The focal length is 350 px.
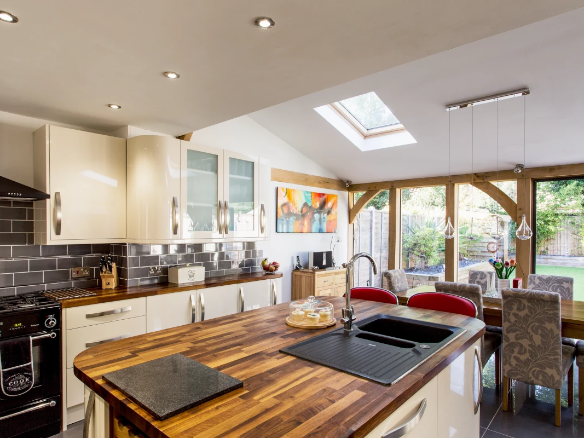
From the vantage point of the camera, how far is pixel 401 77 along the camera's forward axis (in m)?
3.42

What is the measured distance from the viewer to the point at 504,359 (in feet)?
9.24

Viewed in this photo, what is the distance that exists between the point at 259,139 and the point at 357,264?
2871mm

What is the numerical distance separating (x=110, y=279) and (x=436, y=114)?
146 inches

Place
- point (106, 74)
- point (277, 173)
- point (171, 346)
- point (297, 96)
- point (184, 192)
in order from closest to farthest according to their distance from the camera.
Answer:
point (171, 346) → point (106, 74) → point (297, 96) → point (184, 192) → point (277, 173)

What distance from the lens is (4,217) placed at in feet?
8.51

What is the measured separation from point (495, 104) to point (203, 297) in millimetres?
3463

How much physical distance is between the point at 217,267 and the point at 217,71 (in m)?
2.37

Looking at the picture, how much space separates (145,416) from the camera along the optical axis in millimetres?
919

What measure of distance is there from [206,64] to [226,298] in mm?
2223

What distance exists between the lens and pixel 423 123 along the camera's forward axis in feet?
13.5

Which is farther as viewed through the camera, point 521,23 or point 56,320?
point 56,320

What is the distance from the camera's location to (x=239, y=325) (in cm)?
184

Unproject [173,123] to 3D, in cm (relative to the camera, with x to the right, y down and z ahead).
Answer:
(-106, -85, 307)

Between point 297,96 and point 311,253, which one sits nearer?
point 297,96

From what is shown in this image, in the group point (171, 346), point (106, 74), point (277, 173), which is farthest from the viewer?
point (277, 173)

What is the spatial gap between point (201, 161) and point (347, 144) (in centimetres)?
239

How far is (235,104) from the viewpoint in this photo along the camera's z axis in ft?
8.66

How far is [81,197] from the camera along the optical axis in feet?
9.04

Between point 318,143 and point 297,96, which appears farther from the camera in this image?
point 318,143

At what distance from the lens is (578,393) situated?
288 centimetres

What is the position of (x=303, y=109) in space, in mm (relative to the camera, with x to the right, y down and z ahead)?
(140, -1369, 4375)

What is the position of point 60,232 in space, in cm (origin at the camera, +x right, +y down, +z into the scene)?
(-178, 11, 261)
